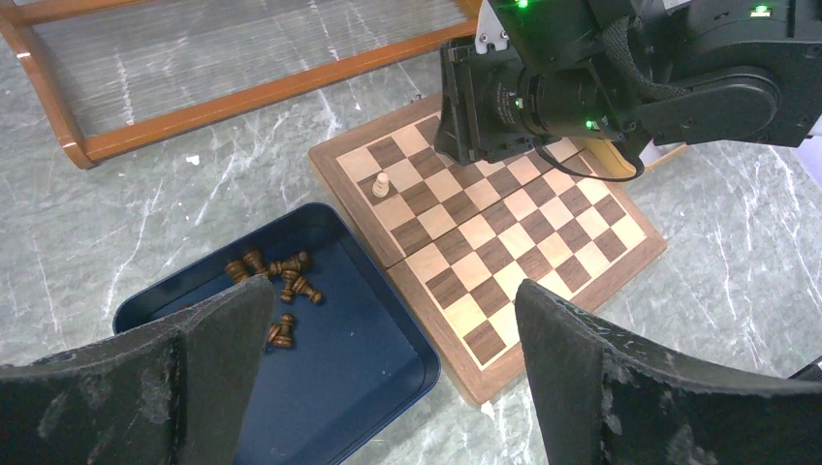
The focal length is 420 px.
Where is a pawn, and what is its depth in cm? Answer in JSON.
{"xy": [300, 286], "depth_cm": 37.2}
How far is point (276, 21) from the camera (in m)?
0.492
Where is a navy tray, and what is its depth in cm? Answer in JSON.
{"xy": [337, 385], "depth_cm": 36.0}
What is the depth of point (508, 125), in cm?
31.4
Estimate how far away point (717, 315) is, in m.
0.475
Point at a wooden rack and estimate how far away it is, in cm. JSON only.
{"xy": [98, 147], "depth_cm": 37.2}
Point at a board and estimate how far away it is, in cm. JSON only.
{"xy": [554, 230], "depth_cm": 43.9}
